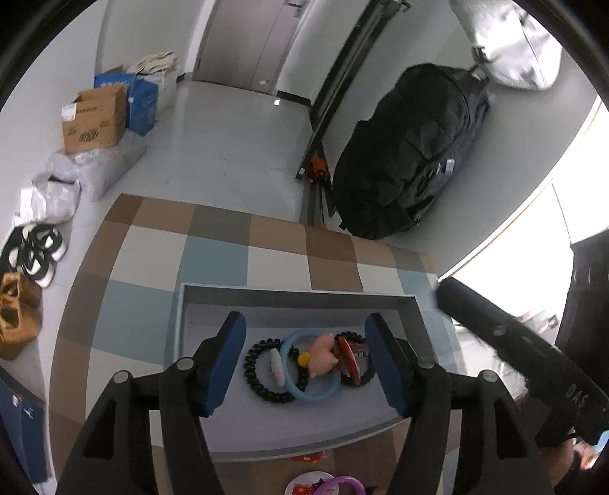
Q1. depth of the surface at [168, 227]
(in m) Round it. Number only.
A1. 0.20

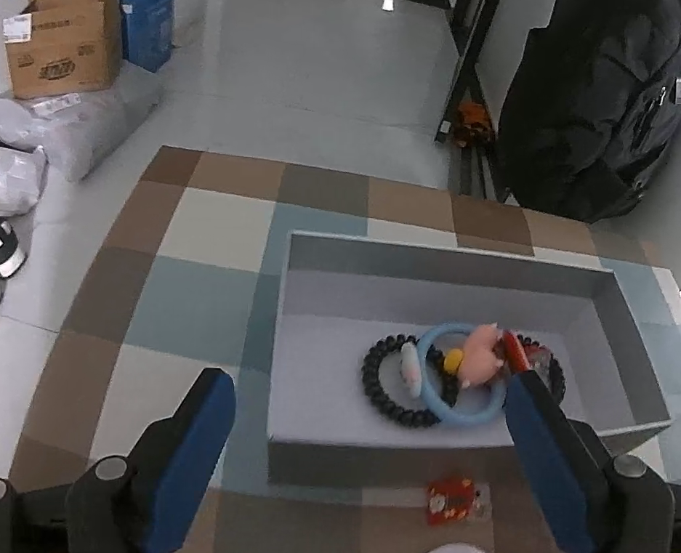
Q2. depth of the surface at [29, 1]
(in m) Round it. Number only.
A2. 0.74

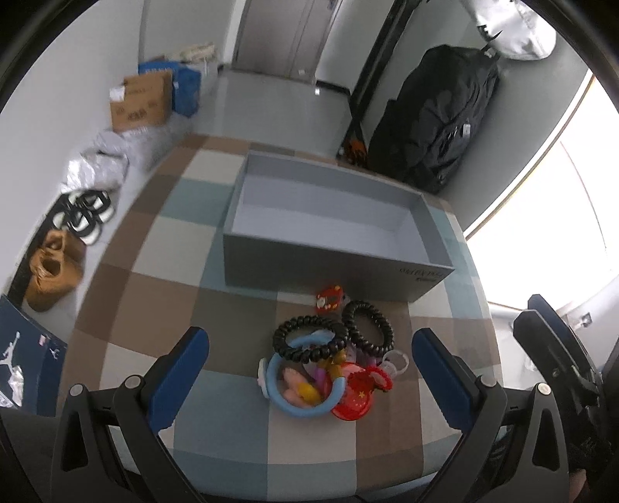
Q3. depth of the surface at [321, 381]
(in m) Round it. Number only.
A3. 0.14

